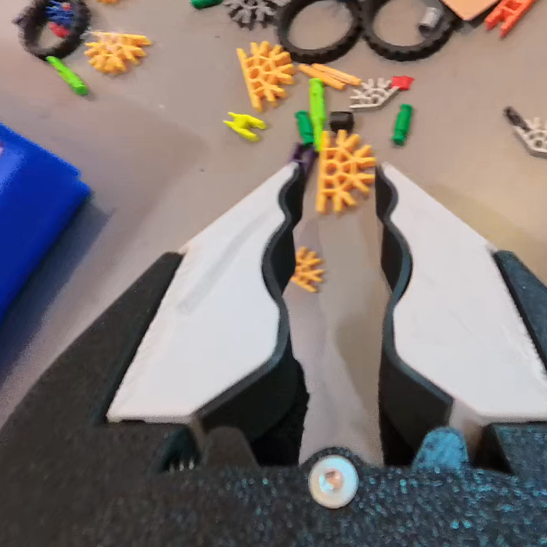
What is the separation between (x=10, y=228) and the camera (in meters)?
0.187

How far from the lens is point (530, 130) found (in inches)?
5.77

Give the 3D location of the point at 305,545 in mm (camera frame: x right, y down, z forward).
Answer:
(5, 29, 51)

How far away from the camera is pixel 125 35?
234 mm

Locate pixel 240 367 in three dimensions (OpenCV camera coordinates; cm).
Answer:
(-0.4, 1.4, 7.4)

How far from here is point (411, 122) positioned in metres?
0.167

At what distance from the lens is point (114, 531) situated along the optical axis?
0.055 metres

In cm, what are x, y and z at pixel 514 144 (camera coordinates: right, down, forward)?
(9.8, -5.3, 14.9)

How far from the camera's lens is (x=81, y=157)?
0.775 ft

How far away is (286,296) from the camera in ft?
0.583

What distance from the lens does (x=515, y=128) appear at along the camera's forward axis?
148 mm

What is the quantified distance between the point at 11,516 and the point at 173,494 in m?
0.021

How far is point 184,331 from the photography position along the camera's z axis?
0.267 feet
